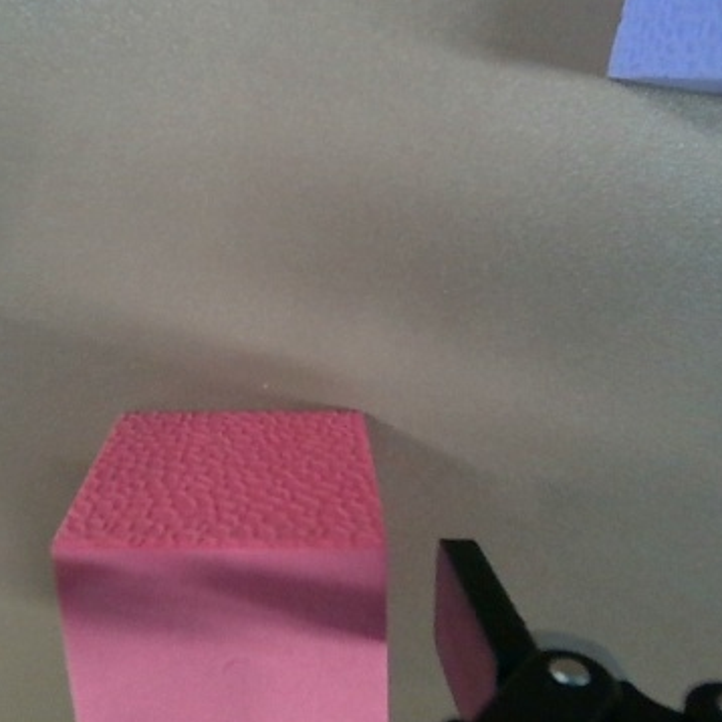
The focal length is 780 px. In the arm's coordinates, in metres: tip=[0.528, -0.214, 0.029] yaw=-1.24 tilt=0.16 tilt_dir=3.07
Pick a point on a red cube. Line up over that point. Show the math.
Red cube: at (220, 585)
Going straight down, the gripper lands at: (207, 576)
Error right in the image ≈ 0.005 m
Error up in the image ≈ 0.013 m
Image right, in the arm's axes = (cos(yaw), sin(yaw)) = (cos(-1.24), sin(-1.24)) = (0.325, -0.946)
Image up, in the arm's axes = (-sin(yaw), cos(yaw)) = (0.946, 0.325)
Move = error right × image right + error up × image up = 0.005 × (0.325, -0.946) + 0.013 × (0.946, 0.325) = (0.014, -0.001) m
Target = tip + move = (0.528, -0.214) + (0.014, -0.001) = (0.542, -0.215) m
Distance to move = √(0.014² + (-0.001)²) = 0.014 m
Lined up before the move (within 0.02 m)? 0.014 < 0.02, so yes
